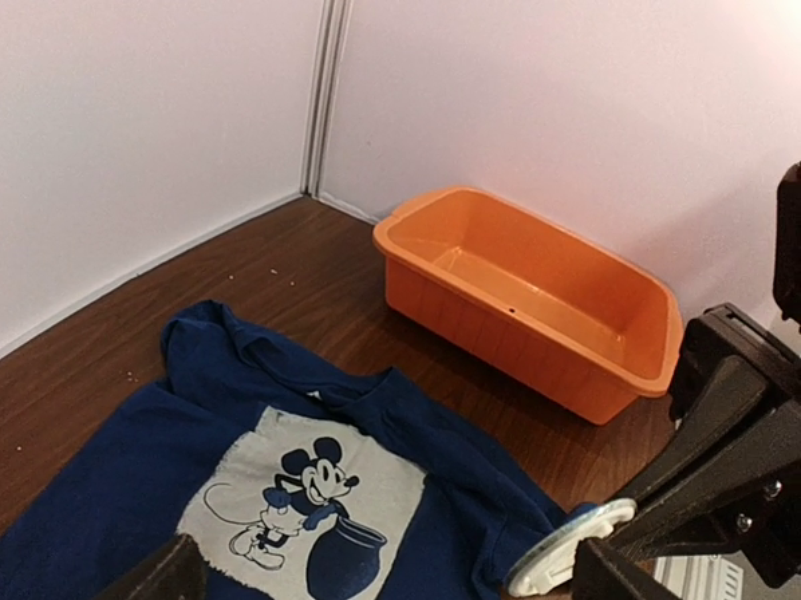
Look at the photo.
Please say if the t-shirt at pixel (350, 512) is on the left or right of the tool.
left
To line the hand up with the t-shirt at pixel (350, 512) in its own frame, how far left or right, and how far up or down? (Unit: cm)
left 3 centimeters and down 20 centimeters
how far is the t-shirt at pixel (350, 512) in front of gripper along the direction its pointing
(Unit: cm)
20 centimeters
